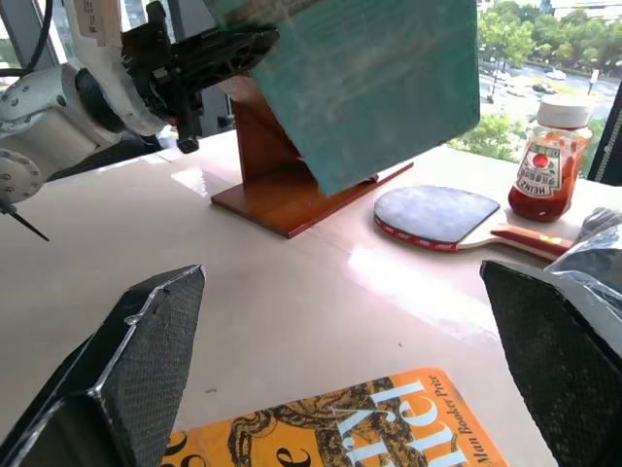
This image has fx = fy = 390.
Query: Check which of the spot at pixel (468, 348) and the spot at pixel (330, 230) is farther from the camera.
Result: spot at pixel (330, 230)
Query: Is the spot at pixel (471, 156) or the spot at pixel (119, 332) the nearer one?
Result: spot at pixel (119, 332)
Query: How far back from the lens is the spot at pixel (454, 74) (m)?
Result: 0.309
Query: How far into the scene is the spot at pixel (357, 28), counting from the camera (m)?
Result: 0.274
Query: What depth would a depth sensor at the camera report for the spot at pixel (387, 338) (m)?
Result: 0.304
